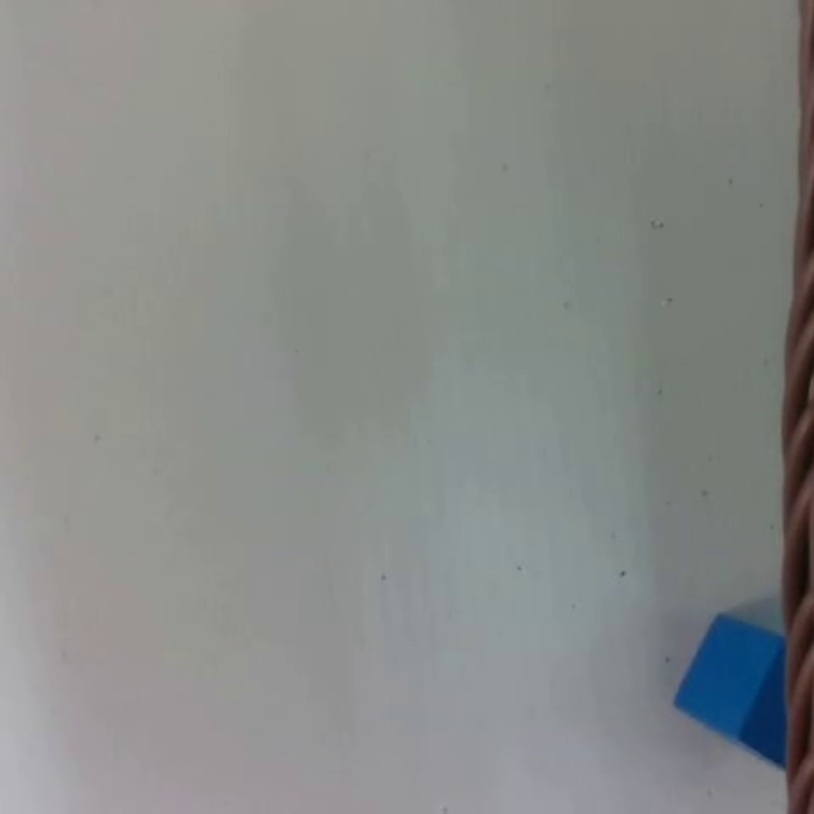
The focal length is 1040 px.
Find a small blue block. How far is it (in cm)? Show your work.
Position in the image: (733, 685)
Edge pixels: (726, 736), (776, 634)
Apparent span = sqrt((776 - 726)^2 + (736 - 634)^2) = 114 px
True span: about 2.9 cm
Distance = focal length * true span / apparent span = 1040 * 2.9 / 114 = 26.5 cm
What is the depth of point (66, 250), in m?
0.205
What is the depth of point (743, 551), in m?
0.290
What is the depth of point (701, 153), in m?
0.275
